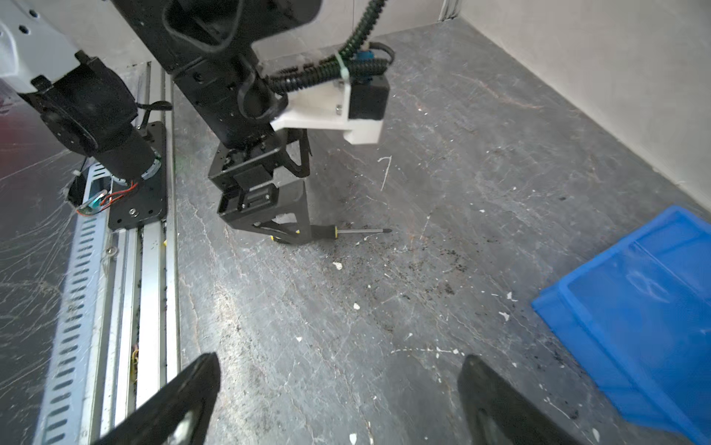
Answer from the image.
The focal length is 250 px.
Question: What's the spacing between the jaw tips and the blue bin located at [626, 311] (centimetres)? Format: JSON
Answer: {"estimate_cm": 37}

